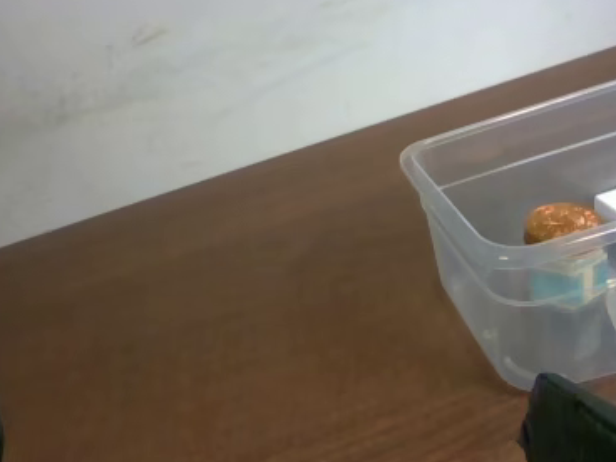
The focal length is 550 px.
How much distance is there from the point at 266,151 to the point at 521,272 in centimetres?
42.7

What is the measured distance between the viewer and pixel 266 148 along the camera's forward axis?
0.634 meters

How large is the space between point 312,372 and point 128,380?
134 mm

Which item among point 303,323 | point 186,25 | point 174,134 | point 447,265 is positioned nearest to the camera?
point 447,265

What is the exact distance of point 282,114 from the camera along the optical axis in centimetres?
61.7

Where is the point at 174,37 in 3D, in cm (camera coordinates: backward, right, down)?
(-55.8, -14.1, -20.4)

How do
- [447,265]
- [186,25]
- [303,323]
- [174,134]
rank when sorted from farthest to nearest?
[174,134], [186,25], [303,323], [447,265]

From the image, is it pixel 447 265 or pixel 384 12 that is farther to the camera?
pixel 384 12

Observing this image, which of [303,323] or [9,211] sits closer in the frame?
[303,323]

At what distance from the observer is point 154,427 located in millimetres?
329

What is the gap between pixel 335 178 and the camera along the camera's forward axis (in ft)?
1.810

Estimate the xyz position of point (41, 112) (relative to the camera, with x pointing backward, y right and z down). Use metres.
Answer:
(-0.567, -0.291, -0.129)

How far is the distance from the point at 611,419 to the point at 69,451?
1.101 ft

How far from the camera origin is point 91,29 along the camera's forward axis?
53.9 cm

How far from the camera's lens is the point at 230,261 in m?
0.471

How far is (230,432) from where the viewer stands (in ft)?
1.016

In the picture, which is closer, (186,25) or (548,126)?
(548,126)

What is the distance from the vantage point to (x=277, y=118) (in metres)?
0.618

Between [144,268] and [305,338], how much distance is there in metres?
0.203

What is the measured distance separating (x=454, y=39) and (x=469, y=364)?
42.2 centimetres

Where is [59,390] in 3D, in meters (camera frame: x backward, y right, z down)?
(-0.384, -0.180, 0.116)

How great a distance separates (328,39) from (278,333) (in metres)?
0.353

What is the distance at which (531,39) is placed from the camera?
63.0cm
